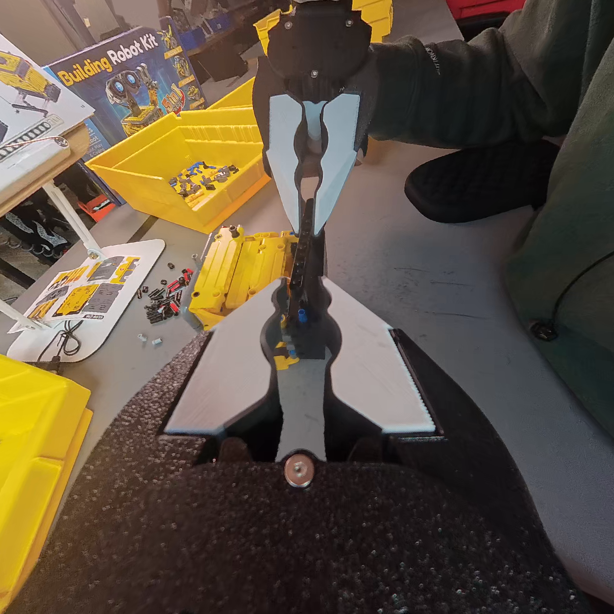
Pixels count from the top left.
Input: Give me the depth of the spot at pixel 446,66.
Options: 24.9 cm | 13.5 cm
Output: 24.9 cm
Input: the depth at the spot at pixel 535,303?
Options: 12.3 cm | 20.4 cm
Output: 20.4 cm
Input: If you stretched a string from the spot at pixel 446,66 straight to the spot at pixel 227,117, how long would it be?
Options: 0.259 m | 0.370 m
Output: 0.370 m
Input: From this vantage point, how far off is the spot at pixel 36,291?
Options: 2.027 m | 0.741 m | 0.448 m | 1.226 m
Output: 0.448 m
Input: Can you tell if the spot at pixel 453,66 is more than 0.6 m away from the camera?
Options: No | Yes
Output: No
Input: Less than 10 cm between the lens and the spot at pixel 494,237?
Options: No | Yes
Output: No
